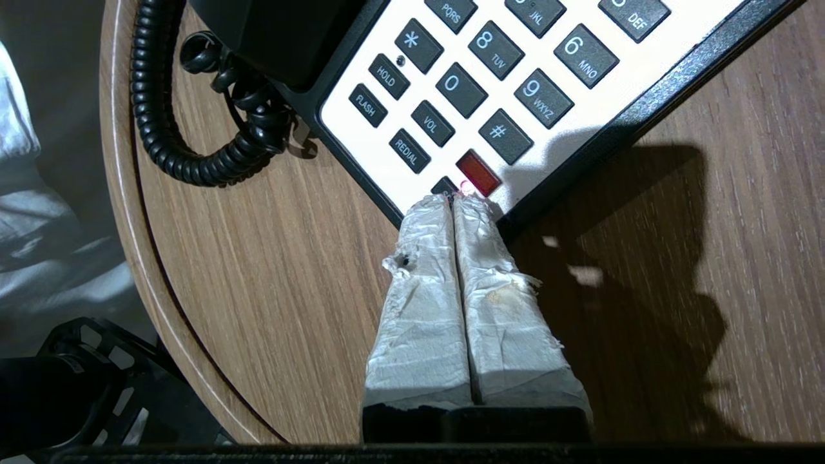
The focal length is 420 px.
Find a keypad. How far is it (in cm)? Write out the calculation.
Position in the image: (582, 52)
Edges: (566, 37), (605, 75)
Apparent span = √((605 − 566)² + (75 − 37)²) = 54 px
Actual span ≈ 1.5 cm
Distance = focal length × actual span ÷ apparent span = 420 × 1.5 ÷ 54 = 11.7 cm
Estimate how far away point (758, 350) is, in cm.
14.0
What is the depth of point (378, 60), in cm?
14.3
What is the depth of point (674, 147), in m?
0.139
